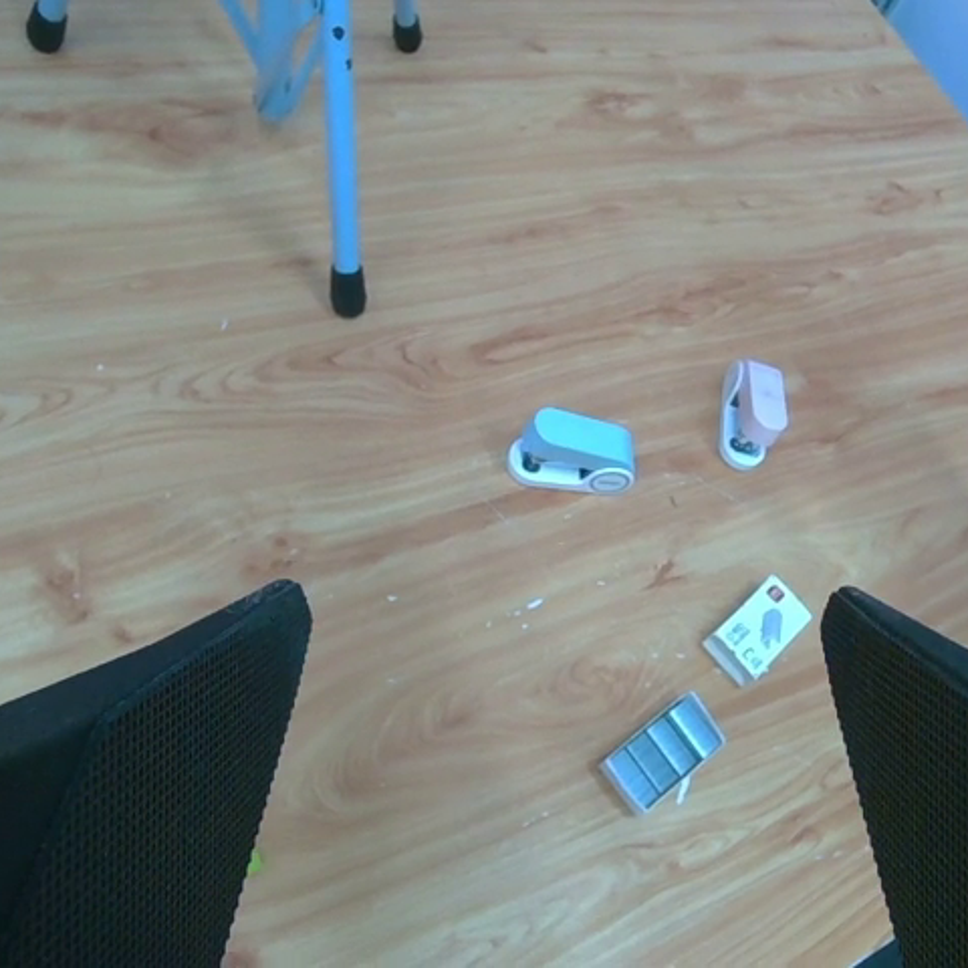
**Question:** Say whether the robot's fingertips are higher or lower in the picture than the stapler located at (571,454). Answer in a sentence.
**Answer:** In the picture, the robot's fingertips appear lower than the stapler located at (571,454).

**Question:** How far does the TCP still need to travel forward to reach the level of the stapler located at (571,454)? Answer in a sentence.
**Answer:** The stapler located at (571,454) lies ahead of the gripper tips, along the gripper axis, by 218 millimetres.

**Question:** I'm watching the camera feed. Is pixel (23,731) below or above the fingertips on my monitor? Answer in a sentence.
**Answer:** In the photo, pixel (23,731) is below the fingertips.

